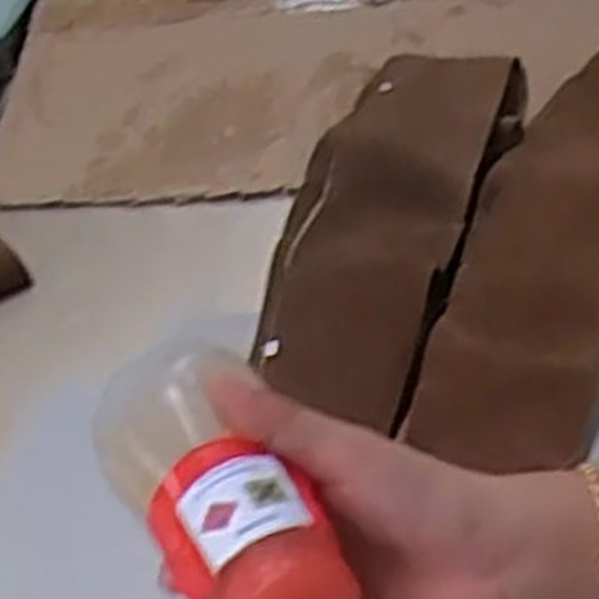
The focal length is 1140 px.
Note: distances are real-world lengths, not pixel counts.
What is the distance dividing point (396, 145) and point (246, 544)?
341 mm

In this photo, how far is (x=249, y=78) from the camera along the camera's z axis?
0.758 meters

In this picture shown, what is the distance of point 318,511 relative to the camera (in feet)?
1.225

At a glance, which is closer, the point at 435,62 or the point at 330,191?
the point at 330,191

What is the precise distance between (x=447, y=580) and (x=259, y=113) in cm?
42.0

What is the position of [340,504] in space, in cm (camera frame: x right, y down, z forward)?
(1.4, 6.9, 39.2)

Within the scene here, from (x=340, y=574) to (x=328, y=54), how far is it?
0.473 meters

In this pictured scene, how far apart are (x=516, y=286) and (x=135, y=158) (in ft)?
0.911

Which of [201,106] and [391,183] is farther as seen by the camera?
[201,106]

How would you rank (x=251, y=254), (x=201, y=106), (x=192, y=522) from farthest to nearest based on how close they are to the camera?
(x=201, y=106) → (x=251, y=254) → (x=192, y=522)

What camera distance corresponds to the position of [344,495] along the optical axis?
391 millimetres

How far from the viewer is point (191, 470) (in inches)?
14.92

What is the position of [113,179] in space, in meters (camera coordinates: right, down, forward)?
(-0.117, -0.076, 0.725)

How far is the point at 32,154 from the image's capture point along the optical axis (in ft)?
2.496

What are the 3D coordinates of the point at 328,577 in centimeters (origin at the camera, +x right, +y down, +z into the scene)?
(0.9, 8.5, 35.5)

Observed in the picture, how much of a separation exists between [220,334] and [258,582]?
0.290m

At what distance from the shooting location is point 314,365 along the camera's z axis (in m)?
0.560

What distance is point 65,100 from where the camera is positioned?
2.579ft

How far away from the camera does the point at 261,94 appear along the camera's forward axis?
29.59 inches

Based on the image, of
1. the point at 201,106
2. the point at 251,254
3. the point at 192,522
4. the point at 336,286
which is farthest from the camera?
the point at 201,106

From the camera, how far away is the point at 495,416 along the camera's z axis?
0.528m

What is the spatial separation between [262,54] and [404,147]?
173 millimetres
